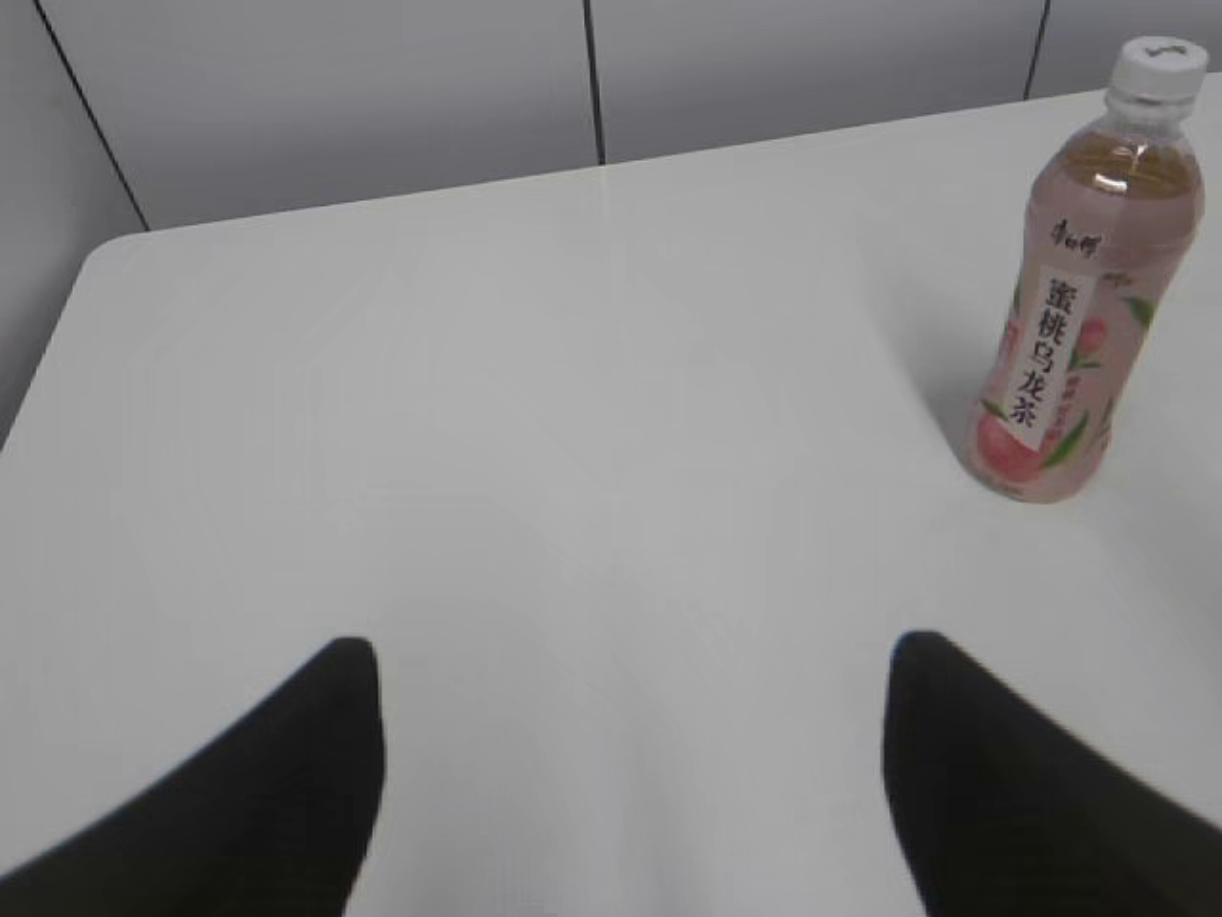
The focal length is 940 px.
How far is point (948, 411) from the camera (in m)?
0.514
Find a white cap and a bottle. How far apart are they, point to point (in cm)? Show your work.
White cap: pixel (1159, 67), depth ≈ 33.7 cm
Bottle: pixel (1117, 199), depth ≈ 35.9 cm
Gap in the image plane ≈ 4.2 cm
Depth gap = 35.9 - 33.7 = 2.2 cm
Straight-line distance = √(gap in the image plane² + depth gap²) = √(4.2² + 2.2²) = 4.7 cm
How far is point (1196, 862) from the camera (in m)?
0.069
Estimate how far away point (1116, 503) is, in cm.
46.1
